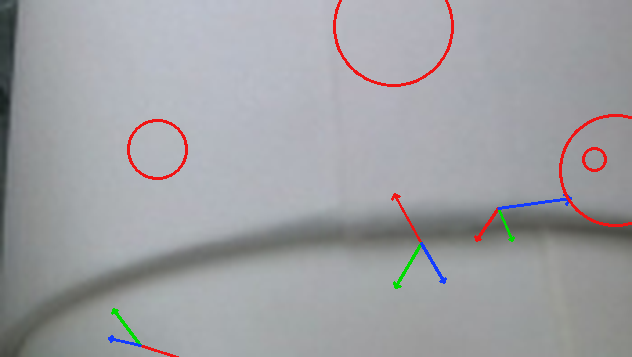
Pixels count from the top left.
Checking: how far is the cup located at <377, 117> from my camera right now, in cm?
6 centimetres
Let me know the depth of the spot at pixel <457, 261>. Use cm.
6 centimetres
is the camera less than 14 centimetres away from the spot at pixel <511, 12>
Yep
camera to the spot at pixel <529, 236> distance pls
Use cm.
6 centimetres
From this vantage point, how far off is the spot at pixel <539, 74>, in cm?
6 centimetres
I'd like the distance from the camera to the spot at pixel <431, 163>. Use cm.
6 centimetres
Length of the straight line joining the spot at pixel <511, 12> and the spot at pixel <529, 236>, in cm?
2 centimetres
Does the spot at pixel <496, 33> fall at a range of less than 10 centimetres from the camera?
Yep
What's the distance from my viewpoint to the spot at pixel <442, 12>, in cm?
6 centimetres
